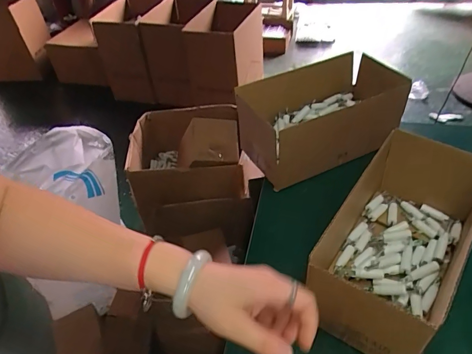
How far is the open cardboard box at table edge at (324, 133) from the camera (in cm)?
71.5
